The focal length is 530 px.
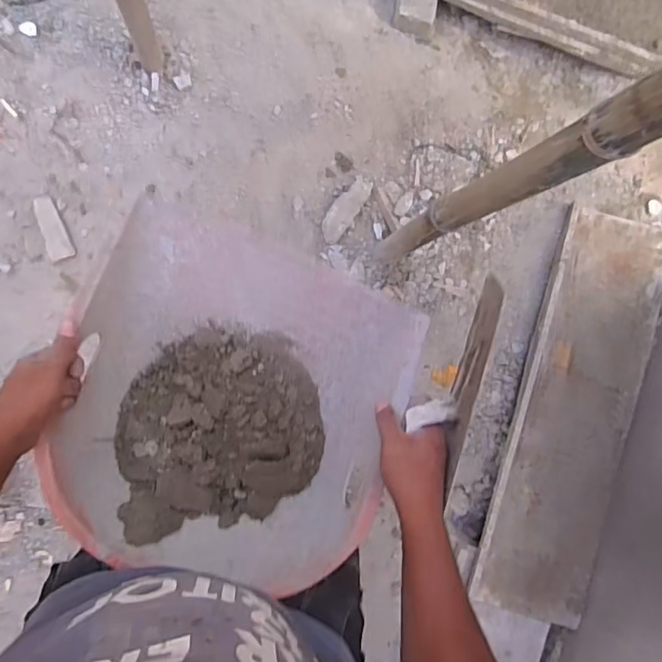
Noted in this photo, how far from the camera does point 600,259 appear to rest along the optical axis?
145.1 cm

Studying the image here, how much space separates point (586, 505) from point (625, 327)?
1.589 ft

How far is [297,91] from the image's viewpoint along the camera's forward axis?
4.602ft

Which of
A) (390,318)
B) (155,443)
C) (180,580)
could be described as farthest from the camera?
(155,443)

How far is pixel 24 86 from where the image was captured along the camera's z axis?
128.8cm

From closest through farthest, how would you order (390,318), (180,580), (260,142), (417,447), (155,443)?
(180,580)
(417,447)
(390,318)
(155,443)
(260,142)

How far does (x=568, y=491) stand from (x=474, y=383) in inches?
42.54

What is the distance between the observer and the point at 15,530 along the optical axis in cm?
129.3

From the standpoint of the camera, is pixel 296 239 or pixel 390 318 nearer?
pixel 390 318

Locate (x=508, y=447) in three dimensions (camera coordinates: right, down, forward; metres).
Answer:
(0.466, 0.307, 1.398)

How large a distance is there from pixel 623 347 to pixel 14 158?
1.618 m

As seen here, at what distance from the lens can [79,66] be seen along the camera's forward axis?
131.5 centimetres

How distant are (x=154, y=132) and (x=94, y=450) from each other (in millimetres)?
953

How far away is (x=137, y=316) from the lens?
2.181ft

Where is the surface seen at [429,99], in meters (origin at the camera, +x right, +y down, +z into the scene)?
(0.270, -0.634, 1.459)

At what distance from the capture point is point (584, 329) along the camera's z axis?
141.3 cm

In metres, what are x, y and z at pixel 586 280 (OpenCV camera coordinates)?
(0.693, -0.138, 1.448)

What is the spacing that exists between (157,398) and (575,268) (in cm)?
119.9

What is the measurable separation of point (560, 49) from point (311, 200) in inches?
31.79

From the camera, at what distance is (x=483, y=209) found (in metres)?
0.874

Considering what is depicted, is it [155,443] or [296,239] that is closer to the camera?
[155,443]

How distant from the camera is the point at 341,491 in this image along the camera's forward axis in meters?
0.689

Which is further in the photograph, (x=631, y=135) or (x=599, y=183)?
(x=599, y=183)
